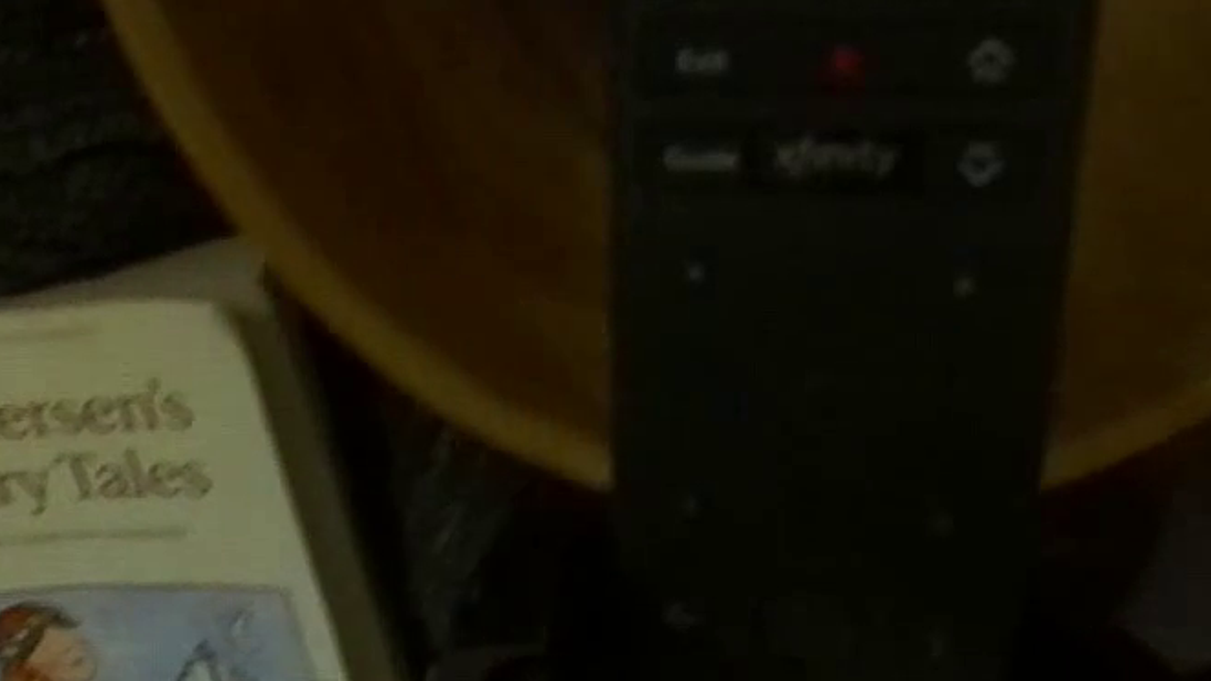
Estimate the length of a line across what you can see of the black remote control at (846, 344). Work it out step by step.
Actual size ≈ 4.3 cm
Edge pixels: (611, 342), (1055, 346)
Apparent size = √((1055 − 611)² + (346 − 342)²) = 444 px
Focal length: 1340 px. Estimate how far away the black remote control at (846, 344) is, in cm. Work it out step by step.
Distance from the camera = focal length × actual size / apparent size = 1340 × 4.3 / 444 = 13.0 cm
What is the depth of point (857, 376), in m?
0.132
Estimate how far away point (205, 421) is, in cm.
29.4
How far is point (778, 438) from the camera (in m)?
0.136
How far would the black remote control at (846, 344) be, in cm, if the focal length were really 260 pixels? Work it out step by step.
Distance from the camera = focal length × actual size / apparent size = 260 × 4.3 / 444 = 2.5 cm
